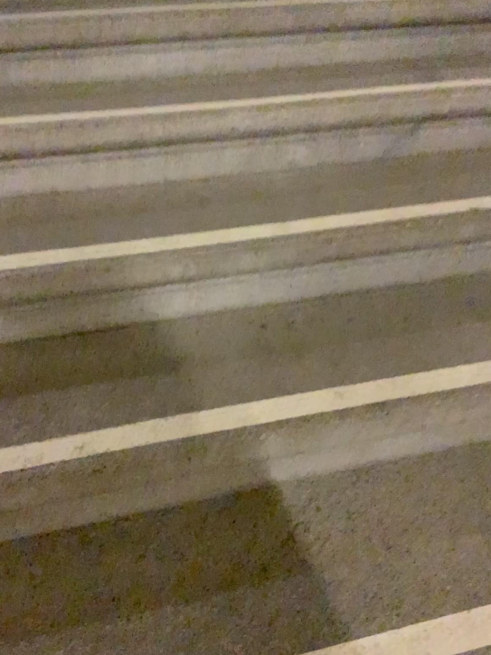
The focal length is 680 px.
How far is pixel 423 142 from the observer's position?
1.52 meters

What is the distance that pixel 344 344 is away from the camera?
119 cm

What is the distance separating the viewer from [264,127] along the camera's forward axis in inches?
56.7

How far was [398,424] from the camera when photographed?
111 centimetres

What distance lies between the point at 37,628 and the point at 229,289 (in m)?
0.65

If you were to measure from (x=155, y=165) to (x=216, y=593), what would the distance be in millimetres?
868

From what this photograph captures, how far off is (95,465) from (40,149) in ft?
2.35

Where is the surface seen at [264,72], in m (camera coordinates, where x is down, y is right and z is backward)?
(-0.61, 0.05, -1.59)

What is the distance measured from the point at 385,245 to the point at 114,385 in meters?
0.57

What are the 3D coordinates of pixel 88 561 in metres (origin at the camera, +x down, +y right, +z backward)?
(0.34, -0.23, -0.99)

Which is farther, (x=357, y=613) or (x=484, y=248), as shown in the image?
(x=484, y=248)

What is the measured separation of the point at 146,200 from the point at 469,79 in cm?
83

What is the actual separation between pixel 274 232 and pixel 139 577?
2.00 ft

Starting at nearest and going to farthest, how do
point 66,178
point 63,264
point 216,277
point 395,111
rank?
point 63,264 → point 216,277 → point 66,178 → point 395,111

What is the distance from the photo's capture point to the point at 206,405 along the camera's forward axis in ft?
3.45

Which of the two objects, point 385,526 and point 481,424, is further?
point 481,424

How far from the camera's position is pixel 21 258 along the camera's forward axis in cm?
112

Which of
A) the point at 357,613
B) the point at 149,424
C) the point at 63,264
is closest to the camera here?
the point at 357,613

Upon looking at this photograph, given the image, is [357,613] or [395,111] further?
[395,111]

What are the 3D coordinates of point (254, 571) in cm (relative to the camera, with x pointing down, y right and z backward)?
(35, 1, -99)

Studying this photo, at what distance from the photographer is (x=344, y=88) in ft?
5.10

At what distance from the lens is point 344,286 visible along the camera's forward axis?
133cm

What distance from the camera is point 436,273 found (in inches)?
53.6
